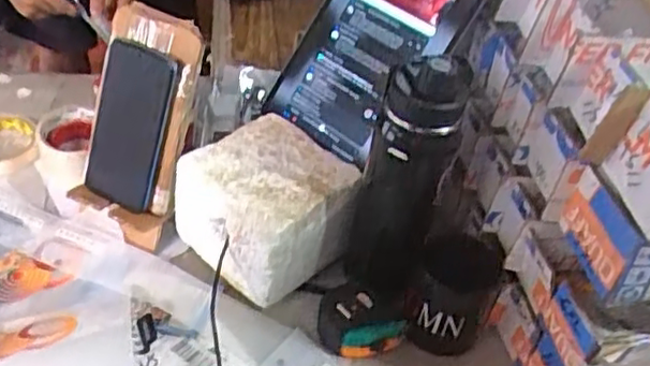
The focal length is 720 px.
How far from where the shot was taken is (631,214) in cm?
54.6

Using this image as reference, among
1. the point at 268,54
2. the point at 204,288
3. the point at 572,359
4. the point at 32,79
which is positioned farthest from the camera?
the point at 268,54

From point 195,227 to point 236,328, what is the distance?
0.119 metres

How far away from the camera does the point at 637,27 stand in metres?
0.646

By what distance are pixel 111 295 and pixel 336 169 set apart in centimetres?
26.7

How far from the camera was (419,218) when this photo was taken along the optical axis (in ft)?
2.404

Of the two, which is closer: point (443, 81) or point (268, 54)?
point (443, 81)

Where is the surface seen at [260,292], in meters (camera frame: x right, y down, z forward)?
(-0.067, 0.112, 0.735)

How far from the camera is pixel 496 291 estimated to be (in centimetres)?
71.8

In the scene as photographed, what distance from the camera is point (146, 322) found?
704 mm

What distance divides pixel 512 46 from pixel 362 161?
7.67 inches

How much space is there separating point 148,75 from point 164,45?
4.5 cm

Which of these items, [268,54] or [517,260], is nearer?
[517,260]

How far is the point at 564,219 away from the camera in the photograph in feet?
2.073

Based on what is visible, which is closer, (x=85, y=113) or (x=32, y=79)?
(x=85, y=113)

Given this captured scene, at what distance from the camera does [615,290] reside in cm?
57.0

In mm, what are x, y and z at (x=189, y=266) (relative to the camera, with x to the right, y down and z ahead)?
(-150, 92, 792)

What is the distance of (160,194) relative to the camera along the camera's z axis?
77.5 cm

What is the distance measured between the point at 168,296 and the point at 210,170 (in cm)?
14.0

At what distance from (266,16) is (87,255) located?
2.407 feet

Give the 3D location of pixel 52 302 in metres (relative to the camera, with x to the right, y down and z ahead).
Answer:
(-0.279, 0.122, 0.731)

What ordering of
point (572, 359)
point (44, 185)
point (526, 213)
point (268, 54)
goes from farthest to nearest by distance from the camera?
point (268, 54), point (44, 185), point (526, 213), point (572, 359)

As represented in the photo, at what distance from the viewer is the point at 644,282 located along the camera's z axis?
0.566m
